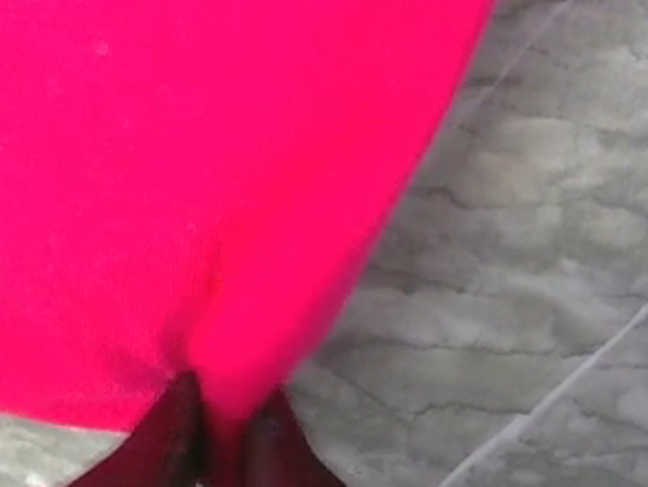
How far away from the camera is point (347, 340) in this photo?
0.146 m

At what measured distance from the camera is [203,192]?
5.24 inches

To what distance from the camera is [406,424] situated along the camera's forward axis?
14.9cm

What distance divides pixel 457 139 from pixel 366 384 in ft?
0.148

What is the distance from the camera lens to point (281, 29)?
0.121 m

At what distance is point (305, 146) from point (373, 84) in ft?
0.044

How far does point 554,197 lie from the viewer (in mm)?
129

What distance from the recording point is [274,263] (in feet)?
0.435

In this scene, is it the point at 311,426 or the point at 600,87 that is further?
the point at 311,426

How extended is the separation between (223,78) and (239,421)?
0.054 metres

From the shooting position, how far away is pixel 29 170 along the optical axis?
0.457 feet

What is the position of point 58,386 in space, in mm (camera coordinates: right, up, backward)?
(-49, -26, -154)

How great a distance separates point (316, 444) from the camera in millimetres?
155

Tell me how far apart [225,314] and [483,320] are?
0.041 m

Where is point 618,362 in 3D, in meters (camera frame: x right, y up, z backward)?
(0.045, -0.018, -0.136)

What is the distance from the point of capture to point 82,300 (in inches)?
5.71

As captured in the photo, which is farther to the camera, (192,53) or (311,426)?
(311,426)

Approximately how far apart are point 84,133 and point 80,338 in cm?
3.7

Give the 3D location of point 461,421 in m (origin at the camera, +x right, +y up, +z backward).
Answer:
(0.023, -0.030, -0.147)

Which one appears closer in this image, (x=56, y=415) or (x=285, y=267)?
(x=285, y=267)
